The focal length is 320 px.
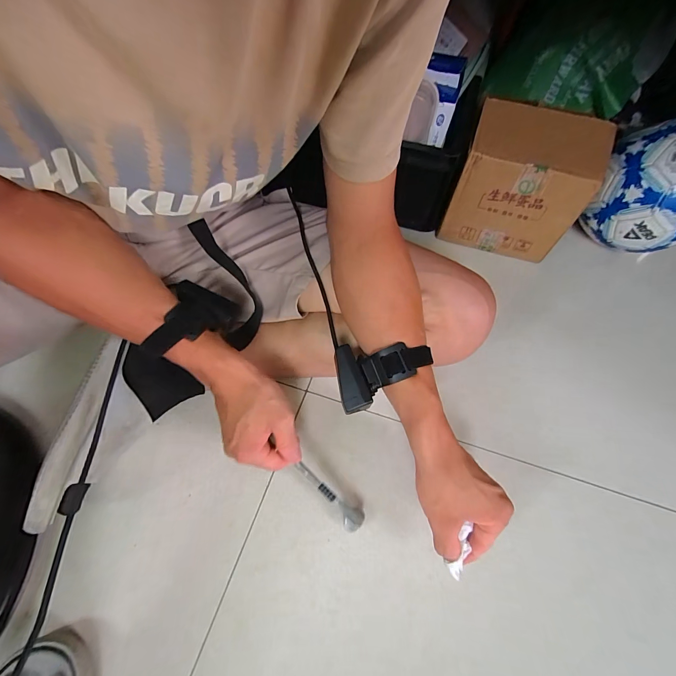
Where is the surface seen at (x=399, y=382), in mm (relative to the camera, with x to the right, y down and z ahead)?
(60, 44, 320)

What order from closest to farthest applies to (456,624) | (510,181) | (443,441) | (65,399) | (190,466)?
(443,441)
(456,624)
(190,466)
(65,399)
(510,181)

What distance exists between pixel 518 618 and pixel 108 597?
1.388ft

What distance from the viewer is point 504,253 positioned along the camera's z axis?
1.926 ft

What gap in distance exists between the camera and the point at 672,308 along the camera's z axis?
57.7 cm

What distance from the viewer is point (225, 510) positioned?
37.4 centimetres

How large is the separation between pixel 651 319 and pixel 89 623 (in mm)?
892

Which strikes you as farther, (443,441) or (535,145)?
(535,145)

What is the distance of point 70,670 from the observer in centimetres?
28.9

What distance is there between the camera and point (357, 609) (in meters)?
0.34

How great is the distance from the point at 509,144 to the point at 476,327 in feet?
0.93

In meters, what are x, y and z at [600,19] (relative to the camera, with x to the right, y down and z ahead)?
(0.423, -0.513, 0.524)

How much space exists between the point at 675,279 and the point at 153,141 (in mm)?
841

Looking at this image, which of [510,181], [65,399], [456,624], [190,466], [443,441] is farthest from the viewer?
[510,181]

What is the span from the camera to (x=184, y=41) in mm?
165

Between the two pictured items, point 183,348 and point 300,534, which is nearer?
point 183,348

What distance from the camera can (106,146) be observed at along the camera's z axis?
194 mm

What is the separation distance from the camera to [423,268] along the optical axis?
38.0 cm

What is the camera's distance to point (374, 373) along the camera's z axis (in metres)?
0.34

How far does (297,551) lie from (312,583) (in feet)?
0.11

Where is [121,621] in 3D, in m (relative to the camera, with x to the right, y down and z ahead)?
(-0.215, 0.281, 0.323)

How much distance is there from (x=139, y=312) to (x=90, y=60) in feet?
0.60

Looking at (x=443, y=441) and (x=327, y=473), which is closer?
(x=443, y=441)
